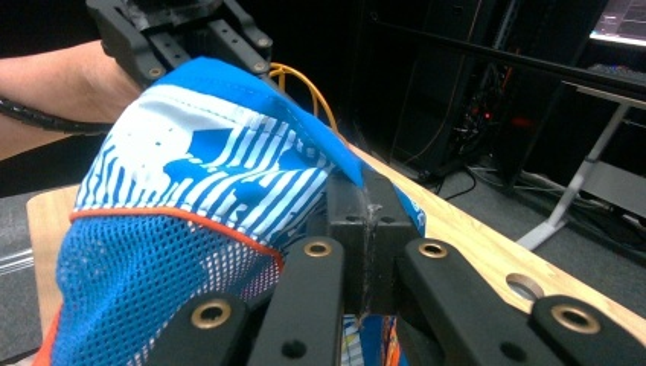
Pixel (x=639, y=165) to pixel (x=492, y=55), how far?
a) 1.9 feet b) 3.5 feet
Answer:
b
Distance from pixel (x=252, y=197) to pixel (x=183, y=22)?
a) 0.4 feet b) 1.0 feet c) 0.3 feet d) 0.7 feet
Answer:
a
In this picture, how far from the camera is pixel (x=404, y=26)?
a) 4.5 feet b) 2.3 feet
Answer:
a
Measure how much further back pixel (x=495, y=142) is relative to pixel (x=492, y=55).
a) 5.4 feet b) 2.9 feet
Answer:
b
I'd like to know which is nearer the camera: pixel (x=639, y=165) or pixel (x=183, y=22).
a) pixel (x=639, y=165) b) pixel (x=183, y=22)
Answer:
b
